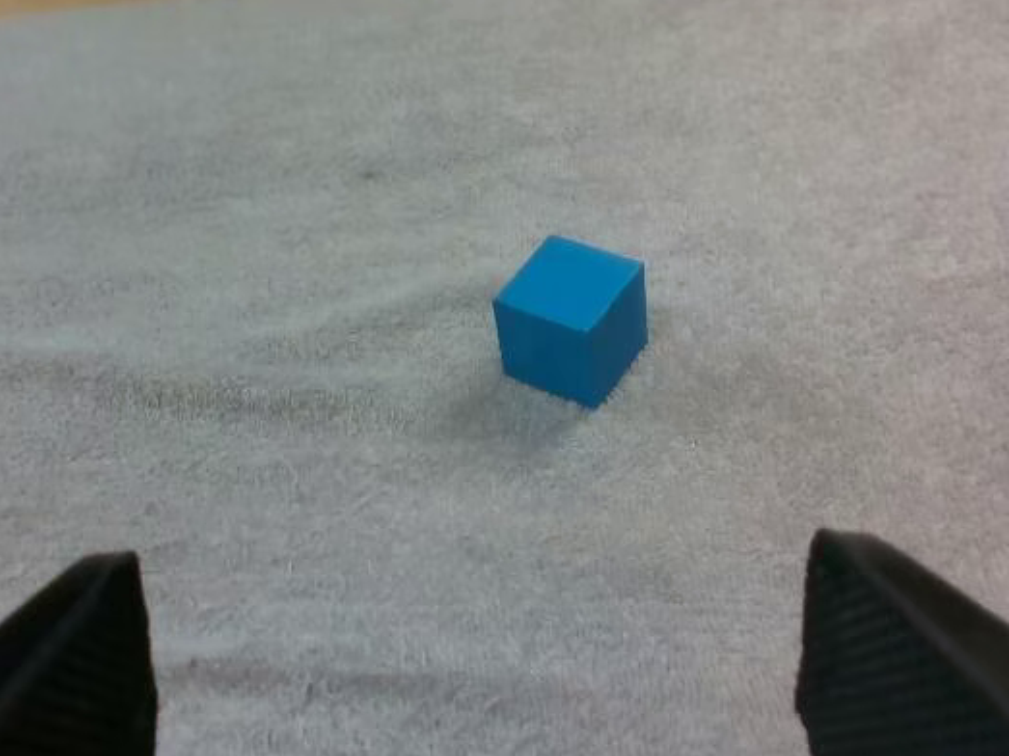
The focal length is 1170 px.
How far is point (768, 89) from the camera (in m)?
0.541
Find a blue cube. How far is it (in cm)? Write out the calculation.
Position in the image: (570, 319)
Edges: (544, 390), (597, 247)
Span in the image = sqrt((597 - 544)^2 + (390 - 247)^2) = 153 px
True span ≈ 5.6 cm
Distance = focal length * true span / span in the image = 1170 * 5.6 / 153 = 42.8 cm
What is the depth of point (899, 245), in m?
0.458
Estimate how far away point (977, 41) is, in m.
0.536
